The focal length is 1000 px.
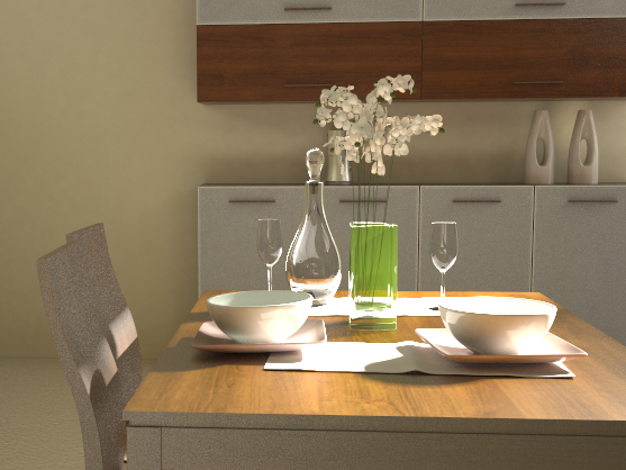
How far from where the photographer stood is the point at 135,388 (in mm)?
2690

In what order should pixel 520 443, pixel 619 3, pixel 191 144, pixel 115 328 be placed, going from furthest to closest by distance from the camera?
1. pixel 191 144
2. pixel 619 3
3. pixel 115 328
4. pixel 520 443

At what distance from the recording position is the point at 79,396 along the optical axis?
6.22ft

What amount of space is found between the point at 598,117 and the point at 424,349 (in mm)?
3752

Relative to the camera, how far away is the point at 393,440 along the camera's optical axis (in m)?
1.65

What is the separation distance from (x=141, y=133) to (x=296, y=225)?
1062 millimetres

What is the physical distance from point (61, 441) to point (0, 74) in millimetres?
2398

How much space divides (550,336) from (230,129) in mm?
3620

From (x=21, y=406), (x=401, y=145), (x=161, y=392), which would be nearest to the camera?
(x=161, y=392)

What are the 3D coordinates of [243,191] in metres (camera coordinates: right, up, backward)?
(-0.37, 0.23, -5.26)

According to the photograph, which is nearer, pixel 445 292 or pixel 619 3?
pixel 445 292

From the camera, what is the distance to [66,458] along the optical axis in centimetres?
386

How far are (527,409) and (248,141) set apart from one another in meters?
4.02

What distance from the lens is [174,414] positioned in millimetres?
1640

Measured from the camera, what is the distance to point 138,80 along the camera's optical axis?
218 inches

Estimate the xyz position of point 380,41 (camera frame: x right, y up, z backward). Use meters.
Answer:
(0.34, 0.99, -5.19)

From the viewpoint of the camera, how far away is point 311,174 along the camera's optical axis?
2.73 metres

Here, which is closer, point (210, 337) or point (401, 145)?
point (210, 337)

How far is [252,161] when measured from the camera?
5.58 meters

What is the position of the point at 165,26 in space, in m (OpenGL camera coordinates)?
(-0.82, 1.16, -5.51)

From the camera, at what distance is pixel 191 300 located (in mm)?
5648

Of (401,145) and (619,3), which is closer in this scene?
(401,145)

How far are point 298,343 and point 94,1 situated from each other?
3951 millimetres
